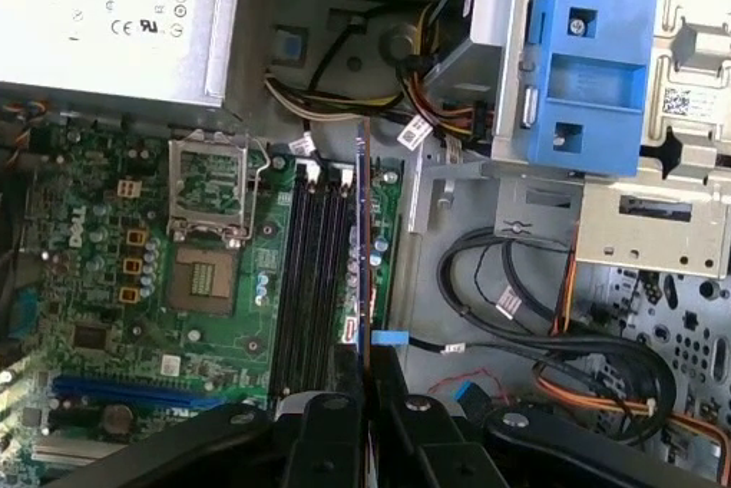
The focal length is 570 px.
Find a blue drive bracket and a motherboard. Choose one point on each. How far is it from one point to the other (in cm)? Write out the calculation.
Blue drive bracket: pixel (592, 26), depth ≈ 21.1 cm
Motherboard: pixel (149, 325), depth ≈ 36.2 cm
Offset in the image plane ≈ 26.0 cm
Depth offset = 36.2 - 21.1 = 15.1 cm
Straight-line distance = sqrt(offset in the image plane^2 + depth offset^2) = sqrt(26.0^2 + 15.1^2) = 30.1 cm
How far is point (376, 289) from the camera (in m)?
0.365
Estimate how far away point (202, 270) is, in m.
0.361
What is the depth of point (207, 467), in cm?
9.3
